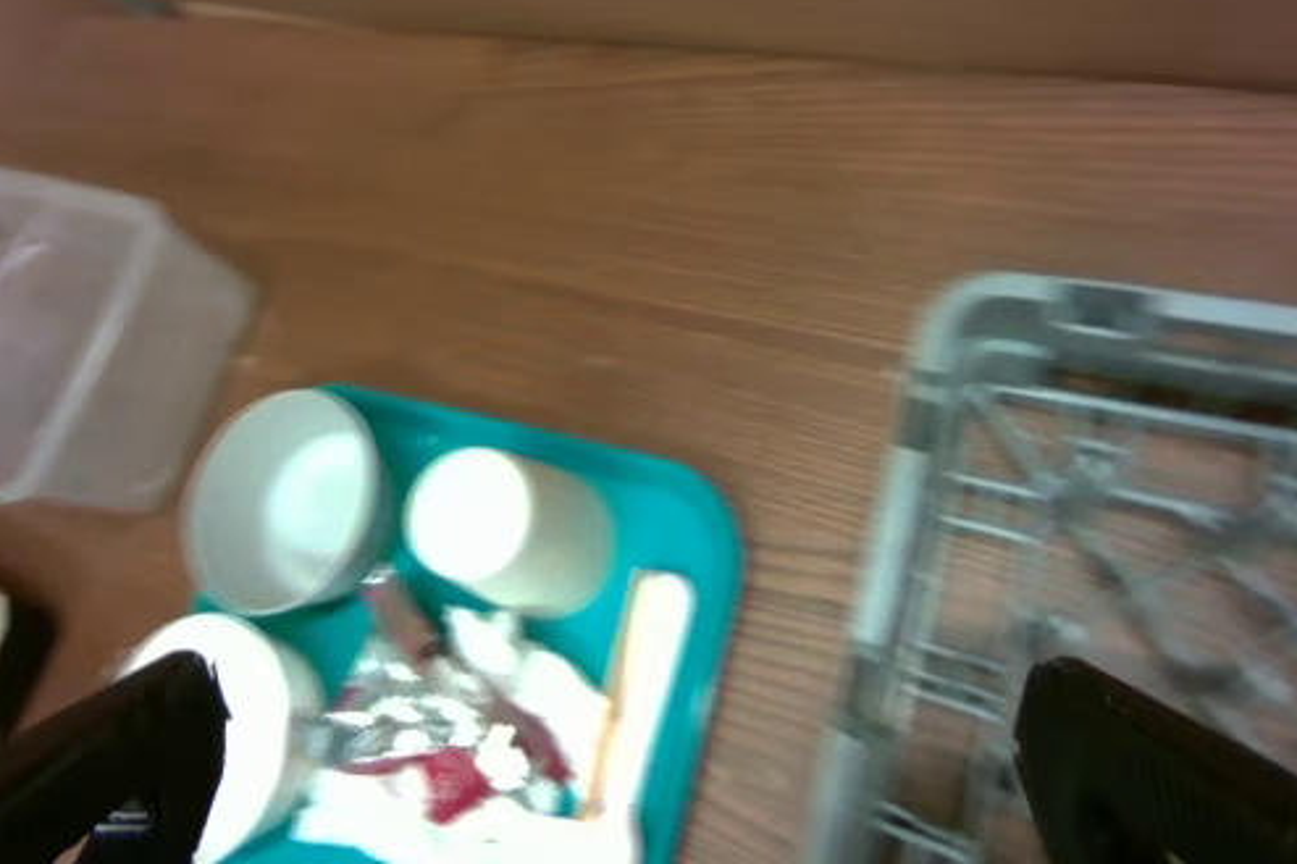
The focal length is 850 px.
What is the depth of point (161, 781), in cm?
8.3
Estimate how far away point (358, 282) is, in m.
0.542
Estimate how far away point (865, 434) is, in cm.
39.8
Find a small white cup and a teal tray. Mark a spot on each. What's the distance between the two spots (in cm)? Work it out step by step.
Small white cup: pixel (508, 518), depth ≈ 35.0 cm
Teal tray: pixel (676, 526), depth ≈ 41.2 cm
Difference in the image plane ≈ 7.4 cm
Depth difference = 41.2 - 35.0 = 6.2 cm
Distance = sqrt(difference in the image plane^2 + depth difference^2) = sqrt(7.4^2 + 6.2^2) = 9.7 cm
